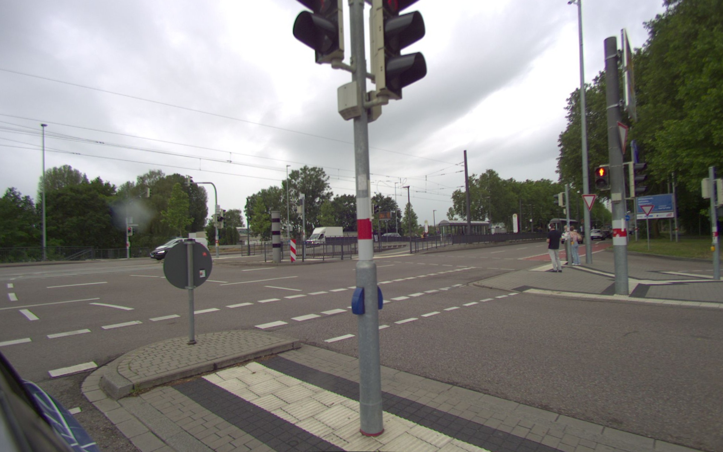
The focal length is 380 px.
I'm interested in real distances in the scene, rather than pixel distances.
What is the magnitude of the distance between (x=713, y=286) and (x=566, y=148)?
35660 millimetres

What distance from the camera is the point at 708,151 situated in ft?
65.3

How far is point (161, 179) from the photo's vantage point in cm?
6953

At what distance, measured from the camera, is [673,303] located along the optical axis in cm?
794

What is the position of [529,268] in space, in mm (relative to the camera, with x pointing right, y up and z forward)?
(7361, -1816, 15922)

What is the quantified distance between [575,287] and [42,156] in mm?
42968

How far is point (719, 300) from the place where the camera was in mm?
8334

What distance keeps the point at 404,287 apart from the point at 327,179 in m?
68.8

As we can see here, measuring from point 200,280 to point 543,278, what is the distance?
11.4 metres

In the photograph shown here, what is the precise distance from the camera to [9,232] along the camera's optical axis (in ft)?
164

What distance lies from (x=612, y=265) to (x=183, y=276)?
17.9 metres

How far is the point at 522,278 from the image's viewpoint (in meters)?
12.1

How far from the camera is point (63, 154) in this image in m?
17.5

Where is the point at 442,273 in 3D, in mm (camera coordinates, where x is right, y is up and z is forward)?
(3265, -1786, 14163)

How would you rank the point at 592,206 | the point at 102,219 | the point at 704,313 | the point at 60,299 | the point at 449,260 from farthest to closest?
the point at 102,219 > the point at 449,260 > the point at 592,206 > the point at 60,299 > the point at 704,313

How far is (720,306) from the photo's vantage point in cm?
760

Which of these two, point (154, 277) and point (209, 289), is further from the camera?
point (154, 277)

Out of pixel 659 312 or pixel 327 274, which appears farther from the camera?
pixel 327 274

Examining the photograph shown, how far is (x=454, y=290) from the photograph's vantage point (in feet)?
32.5

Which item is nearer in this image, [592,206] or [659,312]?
[659,312]

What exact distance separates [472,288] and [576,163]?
39.7 metres

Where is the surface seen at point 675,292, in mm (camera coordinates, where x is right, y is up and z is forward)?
(8068, -1672, 9476)

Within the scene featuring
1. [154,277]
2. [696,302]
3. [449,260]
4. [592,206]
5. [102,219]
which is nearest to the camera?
[696,302]
